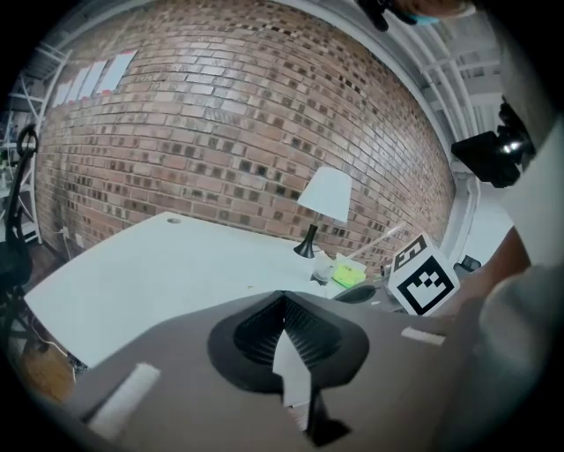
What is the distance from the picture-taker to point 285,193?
2.076ft

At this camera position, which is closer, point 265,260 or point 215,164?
point 265,260

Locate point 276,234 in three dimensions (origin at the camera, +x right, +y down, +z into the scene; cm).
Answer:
(-3.0, 4.6, 68.2)

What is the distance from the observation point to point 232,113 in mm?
463

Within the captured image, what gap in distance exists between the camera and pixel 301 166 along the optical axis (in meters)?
0.612

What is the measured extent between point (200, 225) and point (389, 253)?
146.9cm

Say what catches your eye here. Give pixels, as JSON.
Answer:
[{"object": "table", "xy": [151, 264]}]

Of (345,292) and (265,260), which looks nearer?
(345,292)

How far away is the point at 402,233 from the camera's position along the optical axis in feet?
3.303

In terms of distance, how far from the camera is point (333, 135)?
601 mm

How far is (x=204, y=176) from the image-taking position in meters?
0.517

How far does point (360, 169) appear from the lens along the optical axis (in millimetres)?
698

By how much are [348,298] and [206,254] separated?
1.167 ft

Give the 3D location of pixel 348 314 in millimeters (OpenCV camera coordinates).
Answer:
(40, 54, 66)

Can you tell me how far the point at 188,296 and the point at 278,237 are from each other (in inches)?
20.66

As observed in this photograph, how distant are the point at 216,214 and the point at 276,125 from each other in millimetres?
497

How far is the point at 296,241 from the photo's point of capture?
0.724 m

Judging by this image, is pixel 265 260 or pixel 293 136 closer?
pixel 265 260
